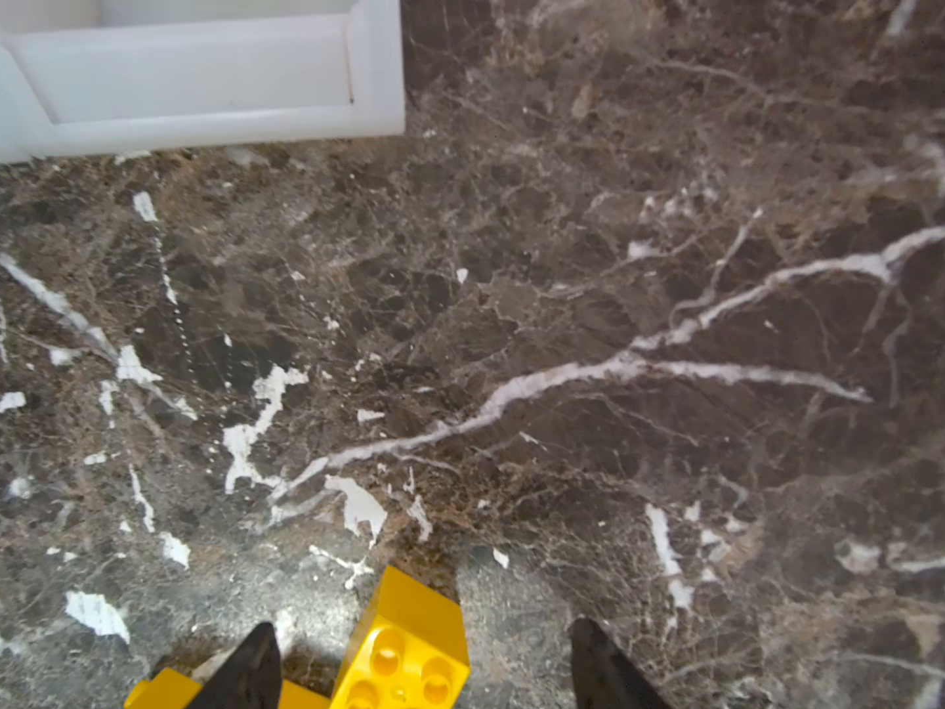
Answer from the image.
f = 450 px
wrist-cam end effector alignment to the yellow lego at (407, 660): Left 0.003 m / down 0.037 m
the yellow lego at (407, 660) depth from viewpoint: 0.131 m
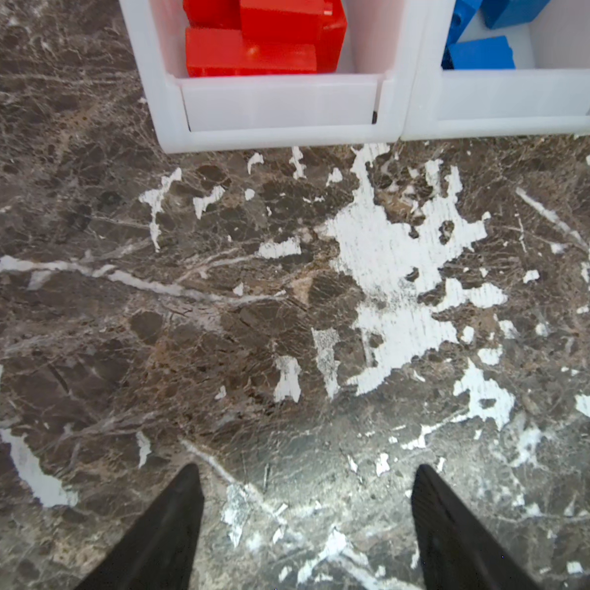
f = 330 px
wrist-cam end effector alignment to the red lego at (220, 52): Left 0.039 m / up 0.113 m
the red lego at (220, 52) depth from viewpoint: 0.161 m
